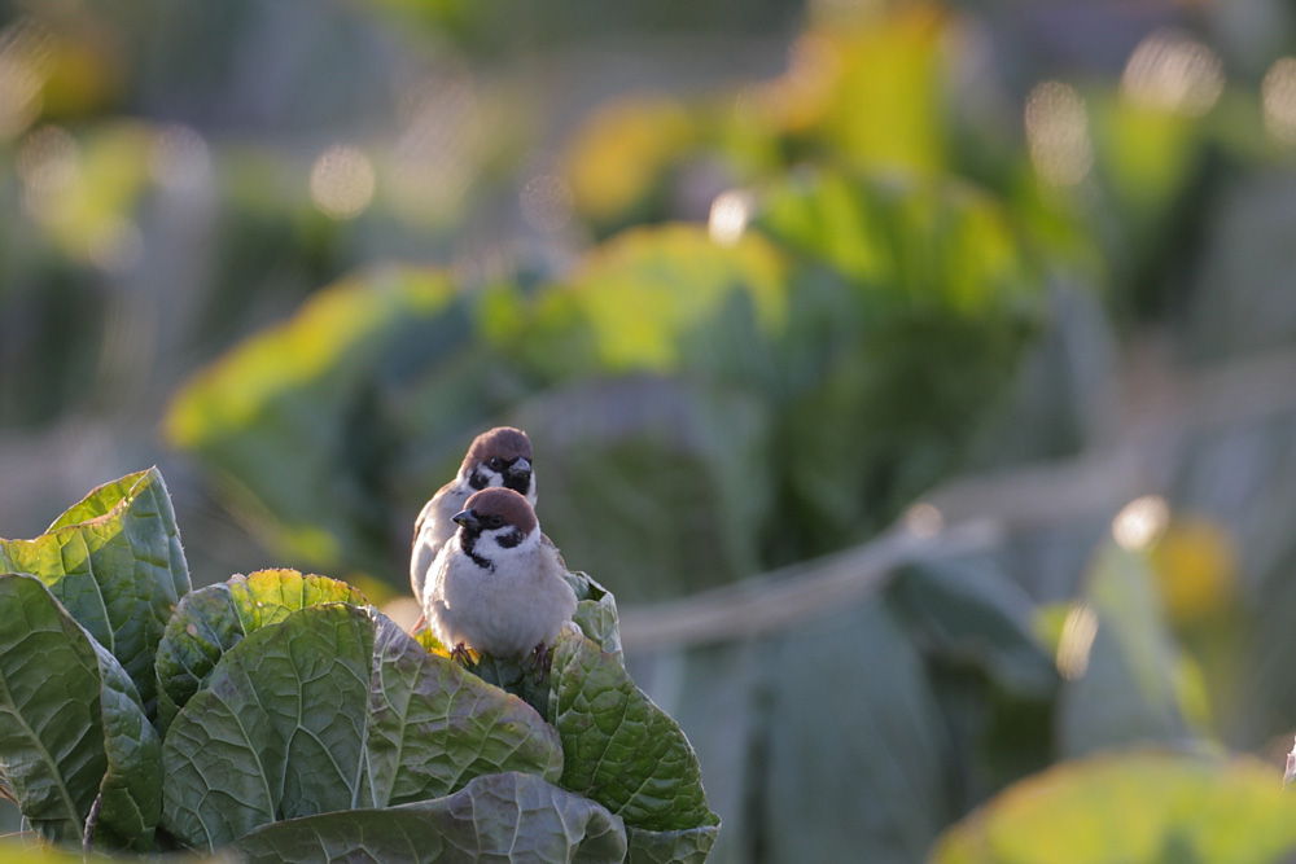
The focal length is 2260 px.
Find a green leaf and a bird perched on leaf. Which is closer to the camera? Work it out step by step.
Green leaf: at (337, 728), depth ≈ 105.8 cm
Bird perched on leaf: at (471, 478), depth ≈ 133.2 cm
Compare the depths: 105.8 < 133.2
Closer to the camera: green leaf
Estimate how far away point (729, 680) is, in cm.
183.9
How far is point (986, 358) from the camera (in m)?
1.762
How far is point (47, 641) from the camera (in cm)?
102.8
